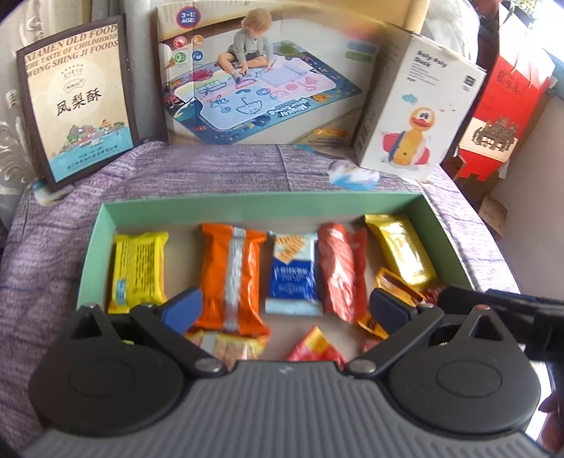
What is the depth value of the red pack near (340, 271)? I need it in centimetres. 26.1 centimetres.
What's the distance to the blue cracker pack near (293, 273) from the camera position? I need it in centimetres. Around 25.4 centimetres.
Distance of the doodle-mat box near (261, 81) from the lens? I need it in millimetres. Around 323 millimetres.
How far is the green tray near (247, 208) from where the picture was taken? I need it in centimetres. 27.2 centimetres or so.
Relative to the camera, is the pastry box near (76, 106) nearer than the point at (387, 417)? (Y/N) N.
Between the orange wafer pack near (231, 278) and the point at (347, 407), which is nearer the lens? It's the point at (347, 407).
